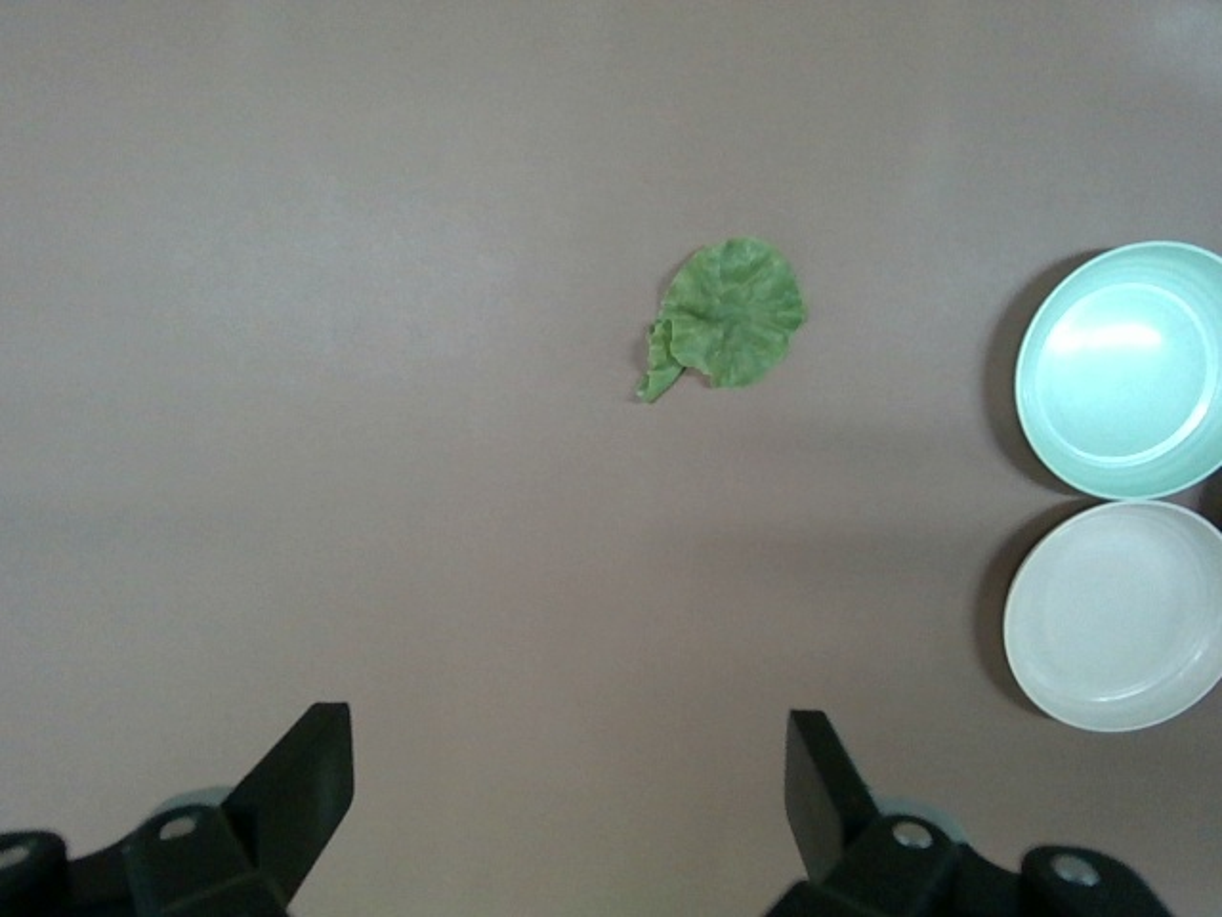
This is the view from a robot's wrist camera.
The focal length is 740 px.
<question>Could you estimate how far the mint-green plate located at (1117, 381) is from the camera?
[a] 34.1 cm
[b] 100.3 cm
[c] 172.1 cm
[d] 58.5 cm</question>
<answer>d</answer>
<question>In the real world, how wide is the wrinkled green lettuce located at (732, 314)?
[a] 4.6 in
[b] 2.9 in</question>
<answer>a</answer>
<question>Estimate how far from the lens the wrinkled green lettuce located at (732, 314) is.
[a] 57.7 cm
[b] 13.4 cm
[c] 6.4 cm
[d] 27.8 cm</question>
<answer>a</answer>
